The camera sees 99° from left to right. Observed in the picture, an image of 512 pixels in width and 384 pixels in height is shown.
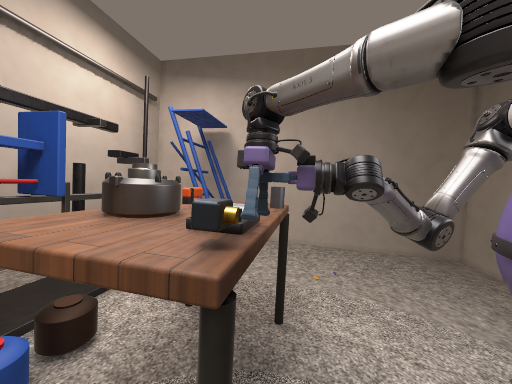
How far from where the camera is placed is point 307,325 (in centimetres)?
144.1

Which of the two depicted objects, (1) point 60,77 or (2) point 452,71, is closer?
(2) point 452,71

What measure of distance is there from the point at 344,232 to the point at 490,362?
210.9 centimetres

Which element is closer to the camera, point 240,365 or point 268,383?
point 268,383

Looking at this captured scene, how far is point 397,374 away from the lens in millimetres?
1094

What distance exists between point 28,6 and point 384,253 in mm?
4911

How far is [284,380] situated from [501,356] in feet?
4.229

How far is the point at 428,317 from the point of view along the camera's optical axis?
5.267 feet

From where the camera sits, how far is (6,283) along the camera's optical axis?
5.828 feet

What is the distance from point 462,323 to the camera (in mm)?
1553

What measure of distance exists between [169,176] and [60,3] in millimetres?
2411

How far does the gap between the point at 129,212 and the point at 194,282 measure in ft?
1.624

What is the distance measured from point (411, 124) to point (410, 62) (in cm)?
355.3

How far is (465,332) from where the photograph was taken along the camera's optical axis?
145.4cm

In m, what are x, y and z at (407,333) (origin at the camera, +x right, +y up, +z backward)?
(0.975, -0.910, -1.413)

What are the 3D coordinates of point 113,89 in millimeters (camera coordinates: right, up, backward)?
(-1953, 1405, -3010)

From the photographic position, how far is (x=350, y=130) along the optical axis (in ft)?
10.595

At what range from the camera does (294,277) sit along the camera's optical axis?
2179mm

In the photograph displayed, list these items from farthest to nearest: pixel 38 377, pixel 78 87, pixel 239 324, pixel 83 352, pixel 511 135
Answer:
pixel 78 87
pixel 239 324
pixel 83 352
pixel 38 377
pixel 511 135

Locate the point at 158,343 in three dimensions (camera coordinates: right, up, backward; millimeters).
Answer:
(-540, -840, -1217)

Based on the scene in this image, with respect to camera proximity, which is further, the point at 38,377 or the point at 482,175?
the point at 38,377

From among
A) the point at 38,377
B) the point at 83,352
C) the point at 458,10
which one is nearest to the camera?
the point at 458,10

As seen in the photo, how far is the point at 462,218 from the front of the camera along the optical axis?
9.657ft
